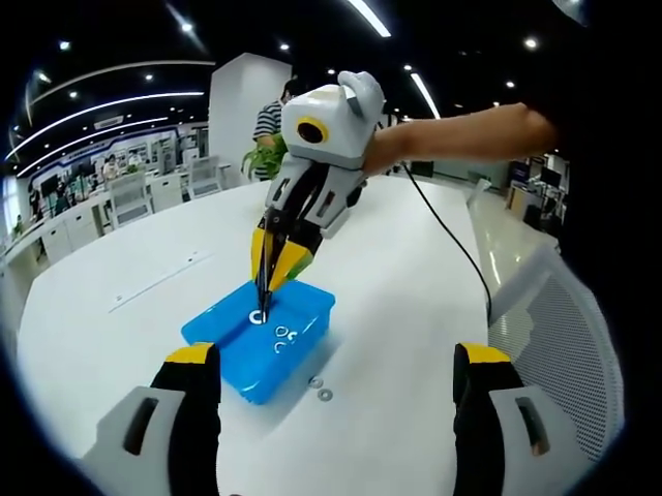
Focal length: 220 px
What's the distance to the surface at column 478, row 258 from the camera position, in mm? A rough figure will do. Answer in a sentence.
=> The camera is 493 millimetres from the surface at column 478, row 258.
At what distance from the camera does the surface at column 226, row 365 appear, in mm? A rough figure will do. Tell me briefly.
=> 215 millimetres, roughly.
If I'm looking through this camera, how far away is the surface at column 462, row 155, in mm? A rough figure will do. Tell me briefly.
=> Its depth is about 220 millimetres.
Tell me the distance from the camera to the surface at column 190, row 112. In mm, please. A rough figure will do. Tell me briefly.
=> Looks like 3635 millimetres.
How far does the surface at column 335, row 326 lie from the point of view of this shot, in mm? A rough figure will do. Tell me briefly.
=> 297 millimetres.
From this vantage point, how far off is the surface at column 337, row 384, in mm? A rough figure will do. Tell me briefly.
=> Estimated at 212 millimetres.
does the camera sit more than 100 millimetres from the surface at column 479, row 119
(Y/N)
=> Y
